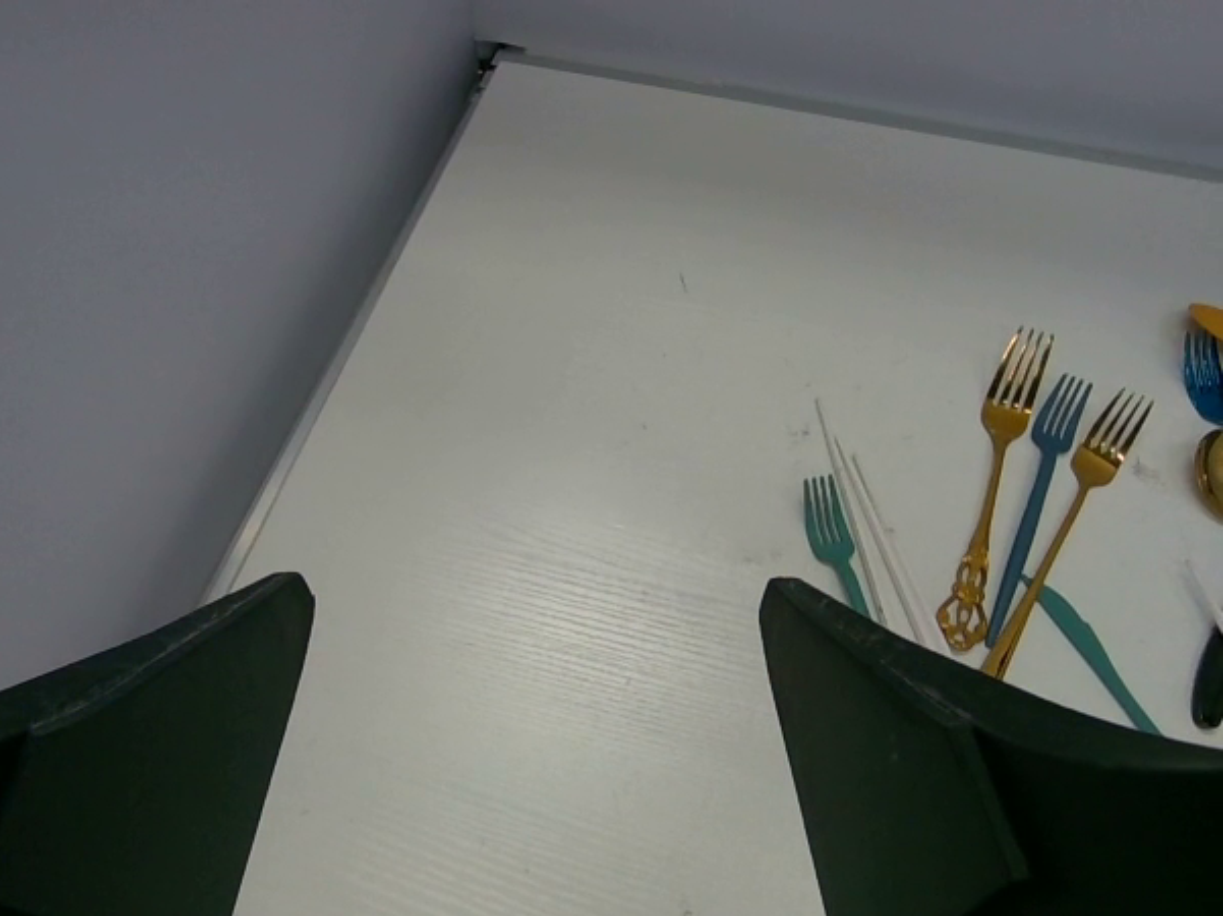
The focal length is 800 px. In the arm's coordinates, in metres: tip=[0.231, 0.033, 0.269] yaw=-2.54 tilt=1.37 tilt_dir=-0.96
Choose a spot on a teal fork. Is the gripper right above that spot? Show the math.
Teal fork: pixel (823, 509)
Going straight down, the gripper lands at: (571, 794)
Gap right in the image ≈ 0.140 m
Gap up in the image ≈ 0.150 m
Image right, in the arm's axes = (cos(yaw), sin(yaw)) = (cos(-2.54), sin(-2.54)) = (-0.824, -0.566)
Image up, in the arm's axes = (-sin(yaw), cos(yaw)) = (0.566, -0.824)
Move = gap right × image right + gap up × image up = 0.140 × (-0.824, -0.566) + 0.150 × (0.566, -0.824) = (-0.030, -0.203) m
Goal = tip + move = (0.231, 0.033) + (-0.030, -0.203) = (0.201, -0.170) m
Distance to move = √((-0.030)² + (-0.203)²) = 0.205 m
Lined up (within 0.02 m)? 0.205 ≥ 0.02, so no
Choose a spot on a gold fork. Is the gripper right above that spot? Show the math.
Gold fork: pixel (1012, 391)
Going straight down, the gripper lands at: (571, 794)
Gap right in the image ≈ 0.263 m
Gap up in the image ≈ 0.227 m
Image right, in the arm's axes = (cos(yaw), sin(yaw)) = (cos(-2.54), sin(-2.54)) = (-0.824, -0.566)
Image up, in the arm's axes = (-sin(yaw), cos(yaw)) = (0.566, -0.824)
Move = gap right × image right + gap up × image up = 0.263 × (-0.824, -0.566) + 0.227 × (0.566, -0.824) = (-0.088, -0.336) m
Goal = tip + move = (0.231, 0.033) + (-0.088, -0.336) = (0.143, -0.303) m
Distance to move = √((-0.088)² + (-0.336)²) = 0.347 m
Lined up (within 0.02 m)? 0.347 ≥ 0.02, so no
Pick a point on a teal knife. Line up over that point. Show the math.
Teal knife: pixel (1075, 630)
Going straight down, the gripper lands at: (571, 794)
Gap right in the image ≈ 0.260 m
Gap up in the image ≈ 0.080 m
Image right, in the arm's axes = (cos(yaw), sin(yaw)) = (cos(-2.54), sin(-2.54)) = (-0.824, -0.566)
Image up, in the arm's axes = (-sin(yaw), cos(yaw)) = (0.566, -0.824)
Move = gap right × image right + gap up × image up = 0.260 × (-0.824, -0.566) + 0.080 × (0.566, -0.824) = (-0.169, -0.213) m
Goal = tip + move = (0.231, 0.033) + (-0.169, -0.213) = (0.062, -0.180) m
Distance to move = √((-0.169)² + (-0.213)²) = 0.272 m
Lined up to begin with (within 0.02 m)? 0.272 ≥ 0.02, so no
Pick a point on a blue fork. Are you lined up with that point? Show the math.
Blue fork: pixel (1053, 432)
Going straight down, the gripper lands at: (571, 794)
Gap right in the image ≈ 0.280 m
Gap up in the image ≈ 0.199 m
Image right, in the arm's axes = (cos(yaw), sin(yaw)) = (cos(-2.54), sin(-2.54)) = (-0.824, -0.566)
Image up, in the arm's axes = (-sin(yaw), cos(yaw)) = (0.566, -0.824)
Move = gap right × image right + gap up × image up = 0.280 × (-0.824, -0.566) + 0.199 × (0.566, -0.824) = (-0.118, -0.322) m
Goal = tip + move = (0.231, 0.033) + (-0.118, -0.322) = (0.113, -0.289) m
Distance to move = √((-0.118)² + (-0.322)²) = 0.343 m
Lined up (within 0.02 m)? 0.343 ≥ 0.02, so no
